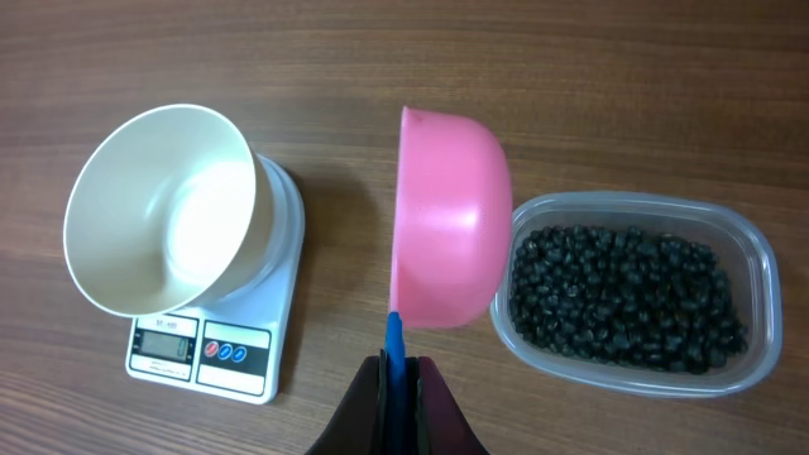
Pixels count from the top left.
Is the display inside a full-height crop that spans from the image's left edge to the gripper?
Yes

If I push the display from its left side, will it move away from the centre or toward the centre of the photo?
Toward the centre

